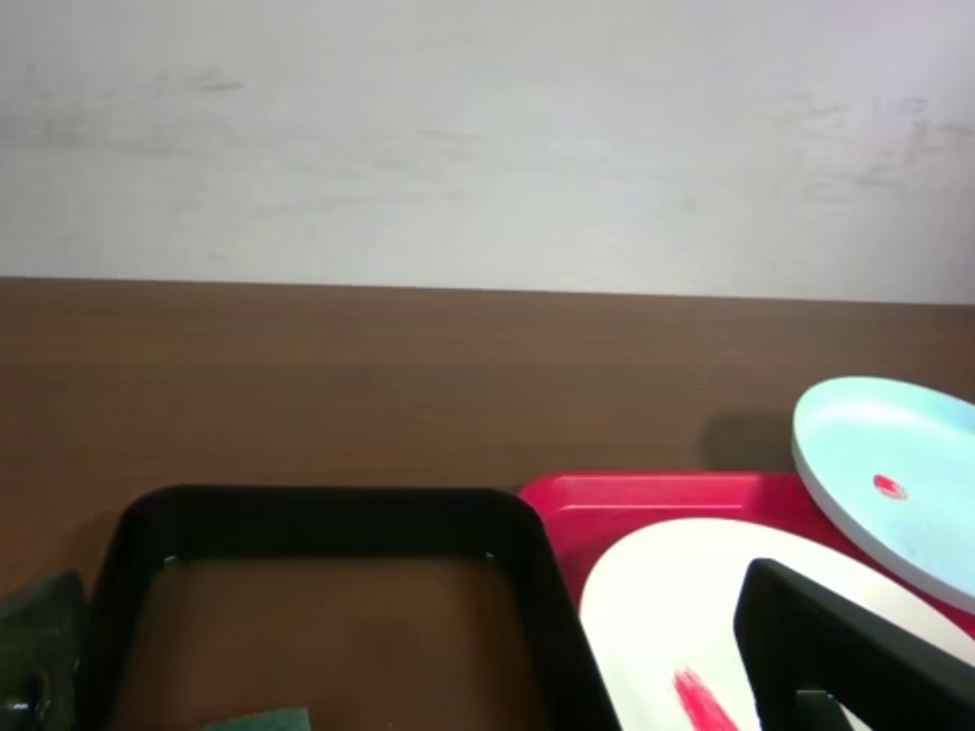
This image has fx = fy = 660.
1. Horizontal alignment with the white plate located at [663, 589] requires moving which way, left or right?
right
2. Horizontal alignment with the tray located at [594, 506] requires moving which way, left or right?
right
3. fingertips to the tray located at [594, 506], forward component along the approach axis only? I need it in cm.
23.6 centimeters
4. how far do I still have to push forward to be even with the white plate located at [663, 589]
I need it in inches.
6.9 inches
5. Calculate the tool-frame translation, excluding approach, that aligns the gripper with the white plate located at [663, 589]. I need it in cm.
right by 12.3 centimeters and down by 17.2 centimeters
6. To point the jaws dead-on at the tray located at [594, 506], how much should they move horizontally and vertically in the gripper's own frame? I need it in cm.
right by 10.2 centimeters and down by 16.8 centimeters
